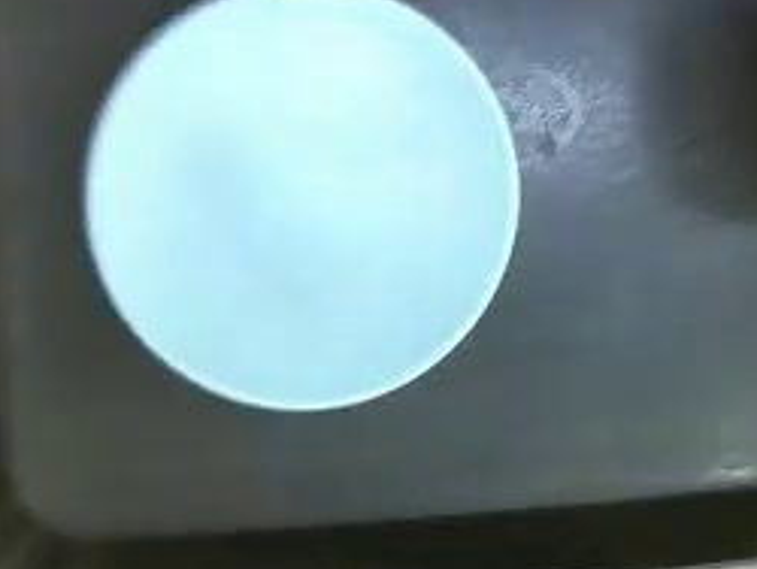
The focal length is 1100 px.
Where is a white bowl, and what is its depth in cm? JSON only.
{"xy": [301, 183], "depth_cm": 29.3}
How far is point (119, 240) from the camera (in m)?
0.279
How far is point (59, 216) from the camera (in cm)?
32.2
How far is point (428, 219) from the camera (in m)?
0.301
